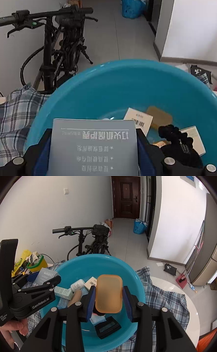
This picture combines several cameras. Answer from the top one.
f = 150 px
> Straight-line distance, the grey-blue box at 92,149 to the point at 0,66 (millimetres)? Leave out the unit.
982
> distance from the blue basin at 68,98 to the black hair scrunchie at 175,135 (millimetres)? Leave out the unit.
179
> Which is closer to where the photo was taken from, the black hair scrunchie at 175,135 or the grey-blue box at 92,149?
grey-blue box
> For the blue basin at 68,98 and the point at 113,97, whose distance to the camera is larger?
point at 113,97
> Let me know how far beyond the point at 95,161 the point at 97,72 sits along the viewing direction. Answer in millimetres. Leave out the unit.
182
